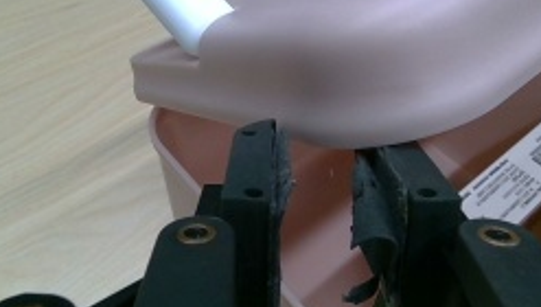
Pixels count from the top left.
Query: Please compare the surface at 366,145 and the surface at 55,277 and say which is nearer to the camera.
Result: The surface at 366,145.
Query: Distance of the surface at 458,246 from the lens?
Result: Approx. 7.1 cm.
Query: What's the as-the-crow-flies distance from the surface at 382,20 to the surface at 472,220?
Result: Approx. 3.7 cm.
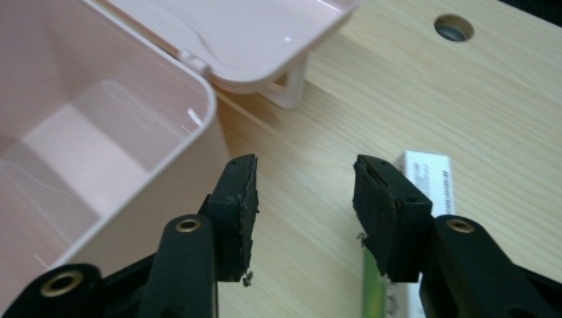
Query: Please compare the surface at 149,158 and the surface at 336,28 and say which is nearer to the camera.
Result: The surface at 336,28.
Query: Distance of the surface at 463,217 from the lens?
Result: Approx. 7.0 cm.
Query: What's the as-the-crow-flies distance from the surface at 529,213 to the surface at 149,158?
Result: Approx. 36.7 cm.
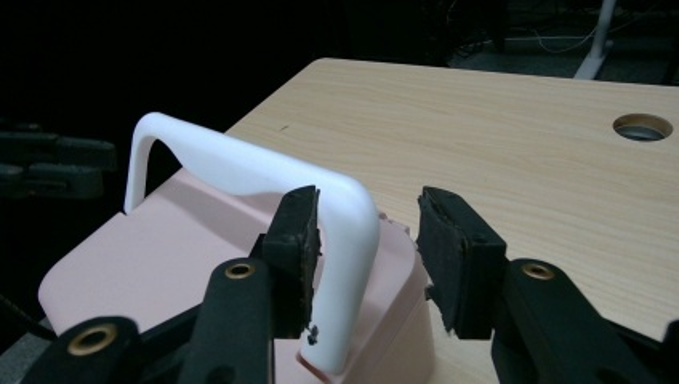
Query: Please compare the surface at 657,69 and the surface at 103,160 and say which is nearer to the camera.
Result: The surface at 103,160.
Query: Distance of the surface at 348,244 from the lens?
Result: Approx. 12.9 cm.
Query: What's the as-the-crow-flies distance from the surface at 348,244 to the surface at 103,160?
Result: Approx. 25.0 cm.
